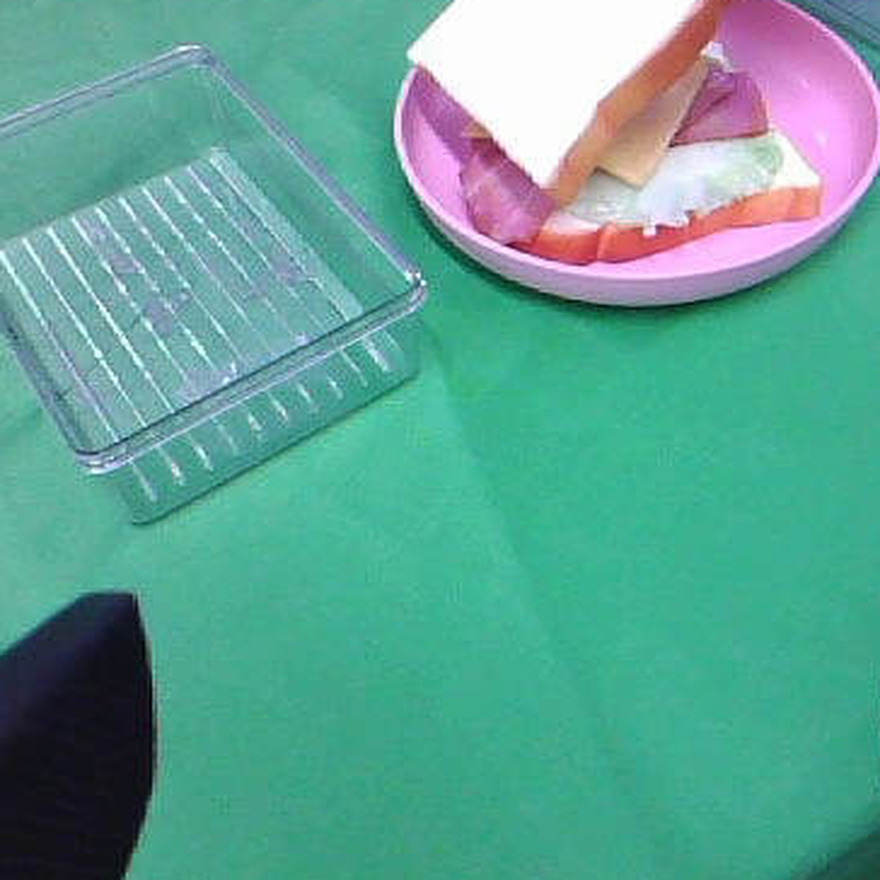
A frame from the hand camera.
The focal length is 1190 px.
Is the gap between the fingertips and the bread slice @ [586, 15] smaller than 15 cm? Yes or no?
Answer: No.
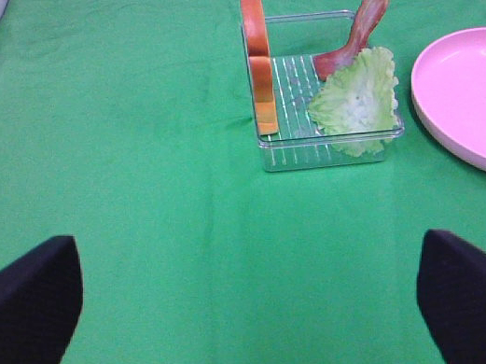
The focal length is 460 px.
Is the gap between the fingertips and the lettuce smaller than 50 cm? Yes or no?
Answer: Yes.
